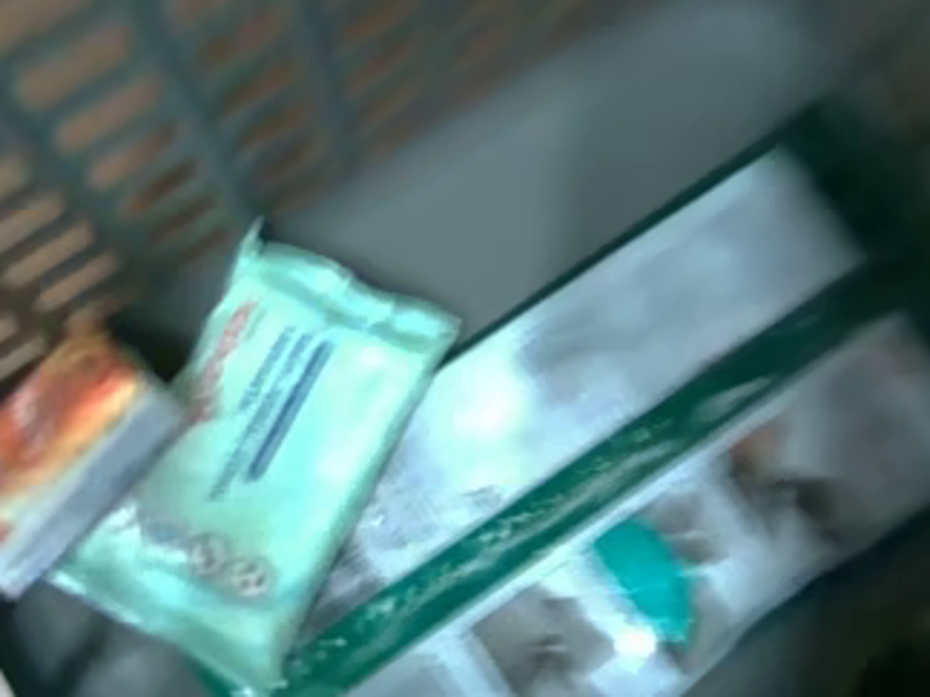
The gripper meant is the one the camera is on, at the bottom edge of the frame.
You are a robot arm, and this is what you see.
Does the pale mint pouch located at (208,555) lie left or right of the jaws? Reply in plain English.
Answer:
With respect to the fingers, the pale mint pouch located at (208,555) is located on the left.
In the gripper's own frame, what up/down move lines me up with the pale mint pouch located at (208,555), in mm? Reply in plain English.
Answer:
For the arm to point straight at the pale mint pouch located at (208,555), its up/down shift in the tool frame is 110 mm down.
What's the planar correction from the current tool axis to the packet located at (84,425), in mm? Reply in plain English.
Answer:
In the gripper frame, pointing the fingers straight at the packet located at (84,425) calls for a shift of 95 mm left and 63 mm down.
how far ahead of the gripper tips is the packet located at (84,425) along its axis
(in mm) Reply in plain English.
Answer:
The approach-axis offset between the TCP and the packet located at (84,425) is 161 mm.
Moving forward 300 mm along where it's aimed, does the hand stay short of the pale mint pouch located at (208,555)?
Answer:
no
